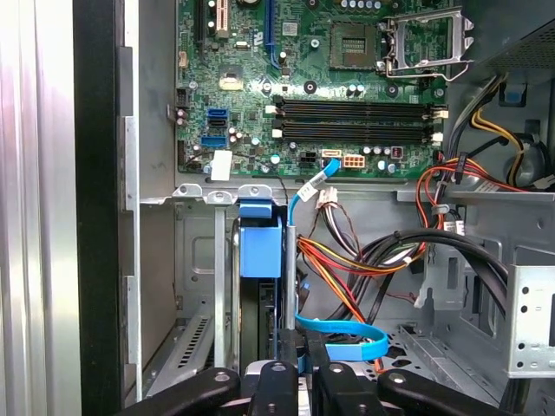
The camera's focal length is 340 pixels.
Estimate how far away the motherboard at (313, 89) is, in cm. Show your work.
Physical size: about 24.5 cm
Endpoints: (176, 89), (445, 89)
Size in the image = 445 - 176 = 269 px
Depth = focal length * physical size / size in the image = 340 * 24.5 / 269 = 31.0 cm
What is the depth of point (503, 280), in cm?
22.0
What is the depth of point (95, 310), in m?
0.161
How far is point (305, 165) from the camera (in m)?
0.314
